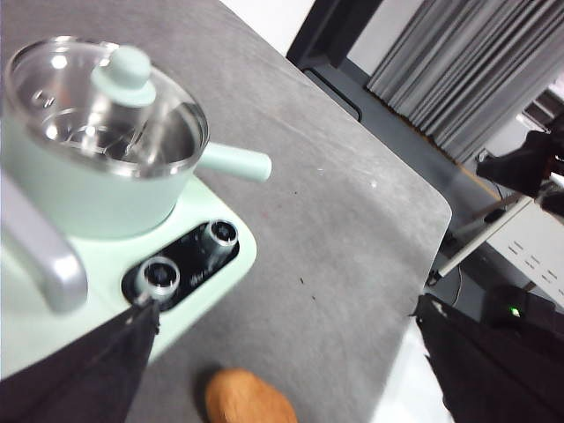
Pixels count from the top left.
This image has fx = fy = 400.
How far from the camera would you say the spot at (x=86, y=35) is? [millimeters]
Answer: Roughly 628 millimeters.
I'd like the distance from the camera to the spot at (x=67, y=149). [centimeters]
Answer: Roughly 28 centimeters.
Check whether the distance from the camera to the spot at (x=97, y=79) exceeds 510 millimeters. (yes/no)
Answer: No.
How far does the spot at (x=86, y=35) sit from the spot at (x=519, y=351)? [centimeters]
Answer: Roughly 72 centimeters.
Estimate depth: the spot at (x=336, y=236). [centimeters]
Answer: Roughly 61 centimeters.
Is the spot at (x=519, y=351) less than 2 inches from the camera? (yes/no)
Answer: No.
